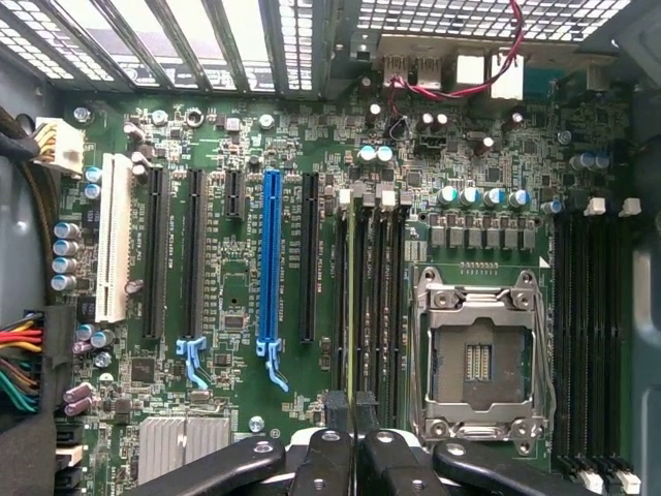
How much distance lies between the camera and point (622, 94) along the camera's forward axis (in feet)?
0.783

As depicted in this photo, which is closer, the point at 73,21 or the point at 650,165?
the point at 73,21

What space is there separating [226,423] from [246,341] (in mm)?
44

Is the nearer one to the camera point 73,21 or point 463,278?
point 73,21

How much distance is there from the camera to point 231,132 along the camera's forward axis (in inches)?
8.90

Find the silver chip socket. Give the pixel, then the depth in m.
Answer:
[477, 355], 0.226 m

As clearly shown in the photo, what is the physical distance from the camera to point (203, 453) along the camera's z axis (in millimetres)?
212

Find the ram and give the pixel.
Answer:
(352, 289)

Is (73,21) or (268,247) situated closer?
(73,21)

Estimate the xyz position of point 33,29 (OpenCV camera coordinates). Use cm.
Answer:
(-12.2, -9.2, 16.6)

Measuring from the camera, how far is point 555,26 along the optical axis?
0.187m

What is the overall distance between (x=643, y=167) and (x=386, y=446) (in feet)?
0.756

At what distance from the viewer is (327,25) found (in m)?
0.157

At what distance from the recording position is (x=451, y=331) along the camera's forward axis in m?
0.224

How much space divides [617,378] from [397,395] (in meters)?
0.126

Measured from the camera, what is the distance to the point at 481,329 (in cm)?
22.5

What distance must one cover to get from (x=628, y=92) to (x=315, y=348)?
0.780 feet

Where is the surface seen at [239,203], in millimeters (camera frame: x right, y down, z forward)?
(-48, -26, 216)

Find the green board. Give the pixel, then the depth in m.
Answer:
[237, 114], 0.227 m

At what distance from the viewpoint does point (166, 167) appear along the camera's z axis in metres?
0.223
